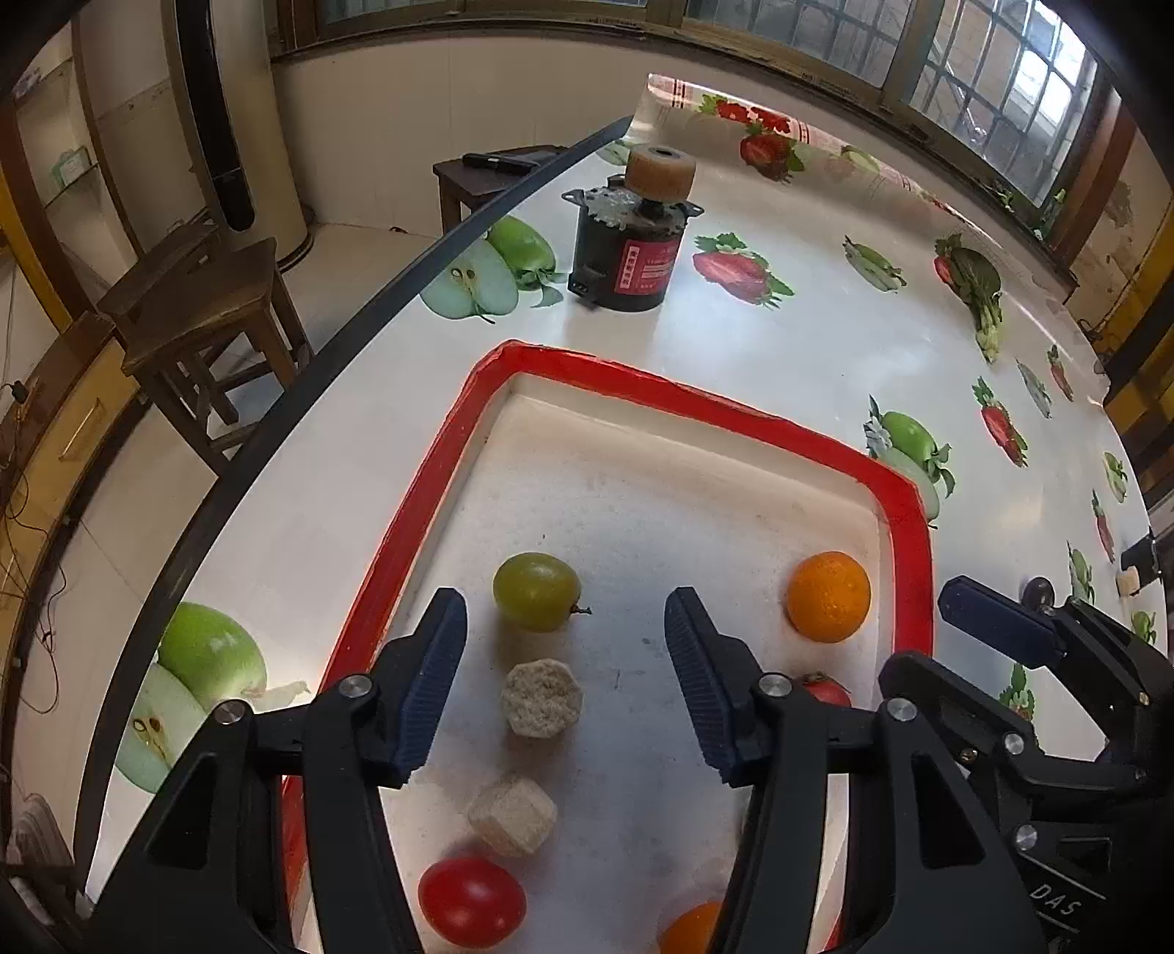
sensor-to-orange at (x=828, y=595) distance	0.139 meters
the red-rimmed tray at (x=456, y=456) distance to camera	0.164 meters
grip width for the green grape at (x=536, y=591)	0.027 meters
